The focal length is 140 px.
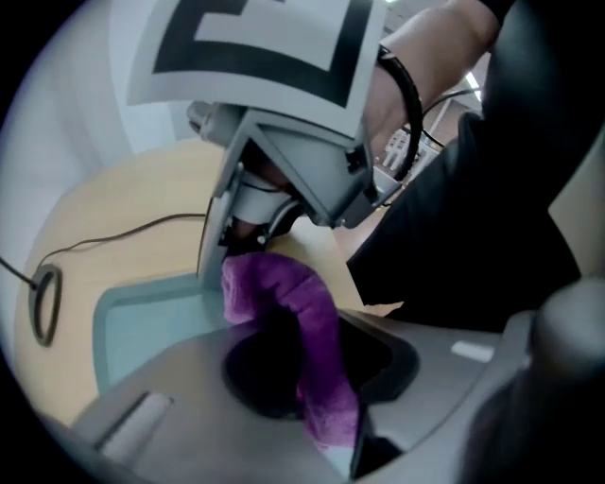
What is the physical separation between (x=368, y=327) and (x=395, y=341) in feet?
0.049

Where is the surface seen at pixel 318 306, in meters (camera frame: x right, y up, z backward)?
(0.006, -0.034, -0.067)

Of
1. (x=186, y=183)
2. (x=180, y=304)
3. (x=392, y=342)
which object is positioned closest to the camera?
(x=392, y=342)

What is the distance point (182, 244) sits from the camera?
5.14 inches

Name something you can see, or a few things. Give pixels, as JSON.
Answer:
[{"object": "purple cloth", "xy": [303, 303]}, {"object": "tray", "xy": [142, 321]}]

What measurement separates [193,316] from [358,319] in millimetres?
130

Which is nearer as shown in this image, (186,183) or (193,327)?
(193,327)

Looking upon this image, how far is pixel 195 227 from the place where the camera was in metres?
0.145

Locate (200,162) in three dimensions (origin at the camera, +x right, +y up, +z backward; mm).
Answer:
(-203, 149, -217)

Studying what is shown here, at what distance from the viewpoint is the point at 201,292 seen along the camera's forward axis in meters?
0.107

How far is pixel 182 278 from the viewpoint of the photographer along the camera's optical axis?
0.327 feet

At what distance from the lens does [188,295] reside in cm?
10.2

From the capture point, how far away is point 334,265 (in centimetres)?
15.1

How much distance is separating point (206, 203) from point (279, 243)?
4.69 inches

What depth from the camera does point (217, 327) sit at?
9.6 centimetres

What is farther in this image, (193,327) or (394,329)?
(193,327)

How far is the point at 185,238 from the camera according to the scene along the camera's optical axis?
0.135 metres

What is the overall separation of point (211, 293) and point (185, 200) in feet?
0.474
